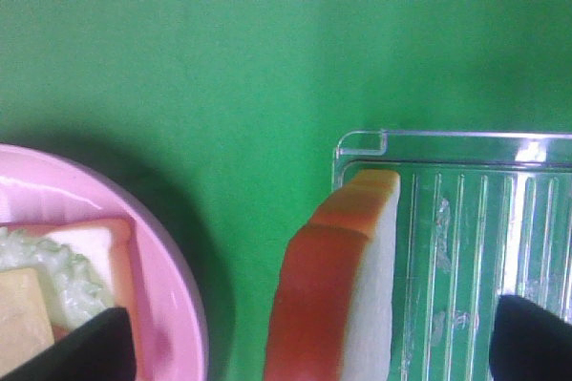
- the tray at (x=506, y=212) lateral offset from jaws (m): right: 0.10
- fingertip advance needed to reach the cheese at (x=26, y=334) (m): 0.10
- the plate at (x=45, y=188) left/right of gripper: left
